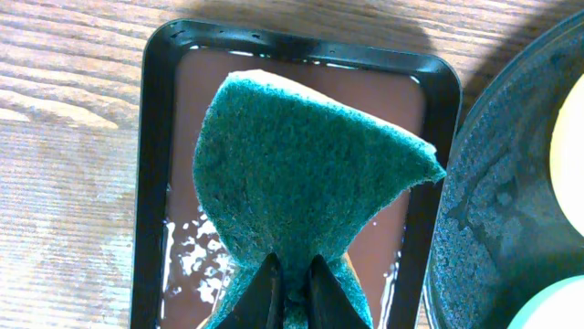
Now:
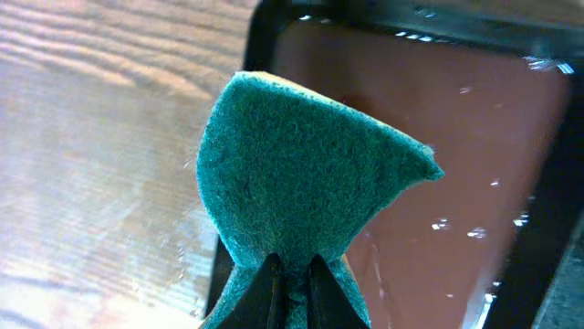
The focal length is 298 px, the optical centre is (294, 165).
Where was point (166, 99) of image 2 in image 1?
[68, 131]
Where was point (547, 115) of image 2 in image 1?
[411, 118]
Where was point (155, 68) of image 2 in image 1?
[52, 101]
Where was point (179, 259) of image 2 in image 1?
[100, 294]
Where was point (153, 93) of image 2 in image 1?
[53, 127]
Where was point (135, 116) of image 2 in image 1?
[33, 152]
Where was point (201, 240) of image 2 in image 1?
[121, 272]
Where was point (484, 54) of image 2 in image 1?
[357, 72]
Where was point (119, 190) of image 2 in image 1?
[20, 233]
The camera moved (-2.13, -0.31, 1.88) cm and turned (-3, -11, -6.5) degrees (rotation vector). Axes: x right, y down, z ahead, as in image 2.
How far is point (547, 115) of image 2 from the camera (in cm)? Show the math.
Same point in image 1: (411, 118)
Lens distortion: small
With the camera's turn undone = (411, 118) rotated by (3, 11, 6.5) degrees = (491, 115)
Shift in x = 491 - 547 = -56 px
Pixels from centre = 491 - 294 = 197 px
Depth = (focal length * move right - pixels from centre * move ahead) / shift = (298 * (-2.13) - 197 * 1.88) / (-56) = (-634.74 - 370.36) / (-56) = -1005.1 / (-56) = 17.9 cm
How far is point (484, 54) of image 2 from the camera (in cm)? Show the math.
Same point in image 1: (357, 72)
Lens distortion: small
With the camera's turn undone = (357, 72) rotated by (3, 11, 6.5) degrees = (434, 60)
Shift in x = 434 - 484 = -50 px
Pixels from centre = 434 - 294 = 140 px
Depth = (focal length * move right - pixels from centre * move ahead) / shift = (298 * (-2.13) - 140 * 1.88) / (-50) = (-634.74 - 263.2) / (-50) = -897.94 / (-50) = 18.0 cm
